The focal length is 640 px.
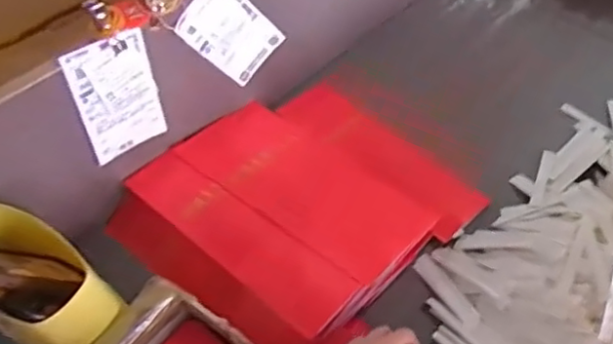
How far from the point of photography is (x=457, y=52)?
2.674ft

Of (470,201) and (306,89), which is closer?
(470,201)

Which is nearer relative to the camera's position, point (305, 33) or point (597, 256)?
point (597, 256)

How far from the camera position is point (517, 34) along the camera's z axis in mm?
812

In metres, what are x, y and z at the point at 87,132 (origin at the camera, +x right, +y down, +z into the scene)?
(-0.205, -0.040, 0.671)

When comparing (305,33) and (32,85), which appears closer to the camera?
(32,85)

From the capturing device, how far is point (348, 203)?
0.669m

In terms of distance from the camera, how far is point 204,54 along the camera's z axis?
2.318 feet

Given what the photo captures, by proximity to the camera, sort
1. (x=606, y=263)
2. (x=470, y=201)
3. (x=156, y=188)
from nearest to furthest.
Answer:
(x=606, y=263), (x=470, y=201), (x=156, y=188)

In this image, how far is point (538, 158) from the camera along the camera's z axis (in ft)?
2.266

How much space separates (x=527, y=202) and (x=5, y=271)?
1.567 ft

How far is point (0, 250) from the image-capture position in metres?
0.669

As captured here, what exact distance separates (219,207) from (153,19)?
0.632 feet

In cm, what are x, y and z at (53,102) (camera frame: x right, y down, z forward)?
(-22.2, -6.4, 63.0)

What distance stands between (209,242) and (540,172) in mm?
354

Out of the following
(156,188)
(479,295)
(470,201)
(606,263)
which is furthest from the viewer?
(156,188)

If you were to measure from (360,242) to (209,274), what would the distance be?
0.167 metres

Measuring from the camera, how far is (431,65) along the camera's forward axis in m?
0.804

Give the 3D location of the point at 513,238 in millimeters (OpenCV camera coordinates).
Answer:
(206, 67, 618)

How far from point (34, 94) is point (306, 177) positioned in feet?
0.848

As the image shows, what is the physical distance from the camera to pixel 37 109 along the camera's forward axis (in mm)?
624

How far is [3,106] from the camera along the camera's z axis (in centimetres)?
60.3

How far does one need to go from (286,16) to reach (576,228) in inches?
15.87
